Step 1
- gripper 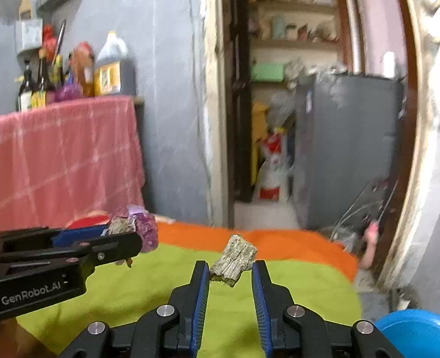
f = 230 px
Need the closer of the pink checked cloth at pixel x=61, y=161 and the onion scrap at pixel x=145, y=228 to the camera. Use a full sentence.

Of the pink checked cloth at pixel x=61, y=161 and the onion scrap at pixel x=145, y=228, the one in front from the camera's view is the onion scrap.

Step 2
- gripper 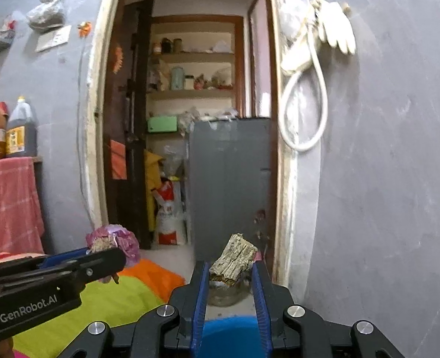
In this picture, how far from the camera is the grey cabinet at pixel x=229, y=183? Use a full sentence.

The depth of the grey cabinet at pixel x=229, y=183 is 116.3 cm.

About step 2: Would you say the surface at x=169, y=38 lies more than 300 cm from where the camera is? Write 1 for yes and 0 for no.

0

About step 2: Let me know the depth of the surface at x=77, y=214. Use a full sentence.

The surface at x=77, y=214 appears at a camera distance of 72.8 cm.

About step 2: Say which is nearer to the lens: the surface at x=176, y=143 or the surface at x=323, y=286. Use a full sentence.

Comparing the surface at x=176, y=143 with the surface at x=323, y=286, the nearer to the camera is the surface at x=323, y=286.

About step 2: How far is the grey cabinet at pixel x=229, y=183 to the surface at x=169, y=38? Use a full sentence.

Measured in 3D, the distance from the grey cabinet at pixel x=229, y=183 to the surface at x=169, y=38 is 168.9 cm.

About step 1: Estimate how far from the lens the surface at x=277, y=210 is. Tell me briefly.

The depth at the surface at x=277, y=210 is 147.9 cm.

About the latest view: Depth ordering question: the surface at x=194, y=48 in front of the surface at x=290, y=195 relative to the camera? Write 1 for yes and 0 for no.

0

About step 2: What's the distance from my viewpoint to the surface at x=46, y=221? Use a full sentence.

The surface at x=46, y=221 lies at roughly 70.5 cm from the camera.

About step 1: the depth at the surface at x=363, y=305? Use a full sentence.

The estimated depth of the surface at x=363, y=305 from the camera is 66.4 cm.

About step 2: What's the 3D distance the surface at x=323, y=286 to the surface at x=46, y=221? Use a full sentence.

A string stretched from the surface at x=323, y=286 to the surface at x=46, y=221 would measure 110.5 cm.

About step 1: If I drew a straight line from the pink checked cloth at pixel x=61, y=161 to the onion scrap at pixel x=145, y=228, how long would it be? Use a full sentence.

In the real scene, the pink checked cloth at pixel x=61, y=161 and the onion scrap at pixel x=145, y=228 are separated by 35.7 cm, point to point.

